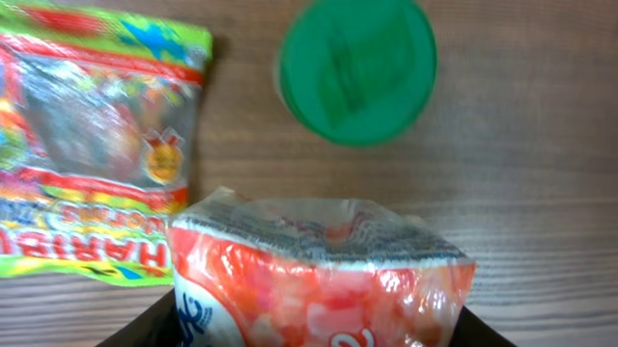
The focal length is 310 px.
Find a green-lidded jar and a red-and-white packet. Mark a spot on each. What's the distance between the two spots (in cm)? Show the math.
Green-lidded jar: pixel (357, 67), depth ≈ 12.5 cm
Red-and-white packet: pixel (319, 270), depth ≈ 6.2 cm
Gap across the image ≈ 6.4 cm
Depth gap = 12.5 - 6.2 = 6.3 cm
Straight-line distance = sqrt(gap across the image^2 + depth gap^2) = sqrt(6.4^2 + 6.3^2) = 9.0 cm
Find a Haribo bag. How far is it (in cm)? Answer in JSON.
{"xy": [88, 145], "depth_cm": 17.6}
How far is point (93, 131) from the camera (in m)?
0.17
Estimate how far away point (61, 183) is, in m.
0.18
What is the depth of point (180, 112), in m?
0.19
